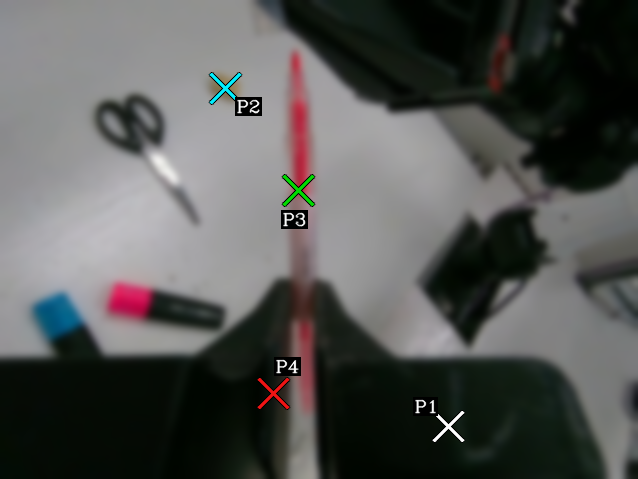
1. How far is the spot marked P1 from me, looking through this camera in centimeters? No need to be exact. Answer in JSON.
{"answer_cm": 3}
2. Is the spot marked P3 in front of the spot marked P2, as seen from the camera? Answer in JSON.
{"answer": true}
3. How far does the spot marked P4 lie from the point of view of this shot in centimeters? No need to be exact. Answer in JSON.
{"answer_cm": 7}
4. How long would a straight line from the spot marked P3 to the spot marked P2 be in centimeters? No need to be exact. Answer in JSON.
{"answer_cm": 41}
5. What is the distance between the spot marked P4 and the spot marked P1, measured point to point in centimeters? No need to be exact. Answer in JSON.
{"answer_cm": 5}
